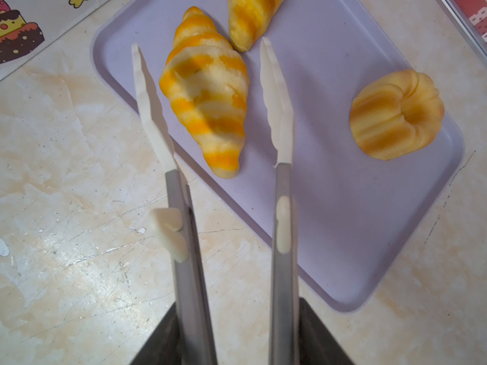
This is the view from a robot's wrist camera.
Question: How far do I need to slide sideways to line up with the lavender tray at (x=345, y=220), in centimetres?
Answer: Around 12.7 cm right.

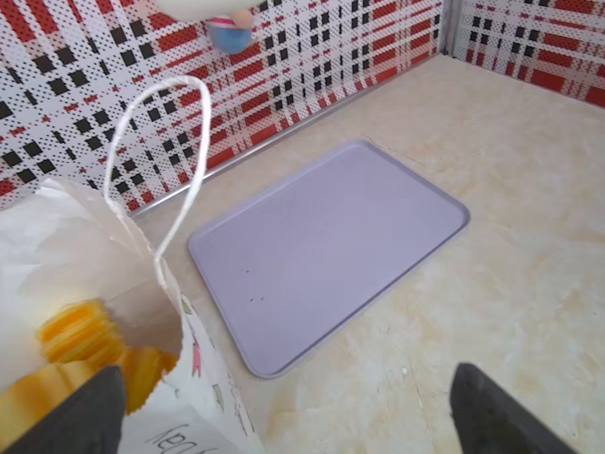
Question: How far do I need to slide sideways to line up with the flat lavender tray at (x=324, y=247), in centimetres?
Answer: Around 6.0 cm right.

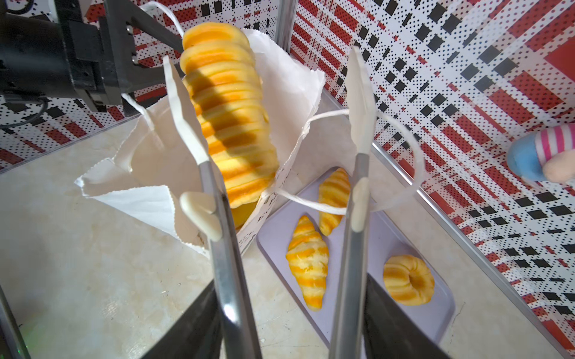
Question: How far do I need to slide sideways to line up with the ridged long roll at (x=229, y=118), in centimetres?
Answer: Around 4.2 cm left.

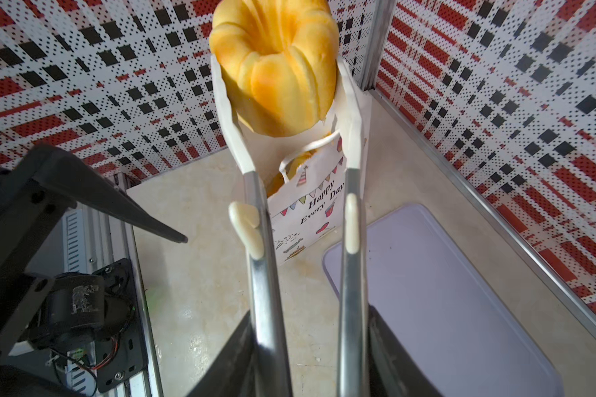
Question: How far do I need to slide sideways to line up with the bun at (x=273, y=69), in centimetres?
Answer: Around 2.1 cm left.

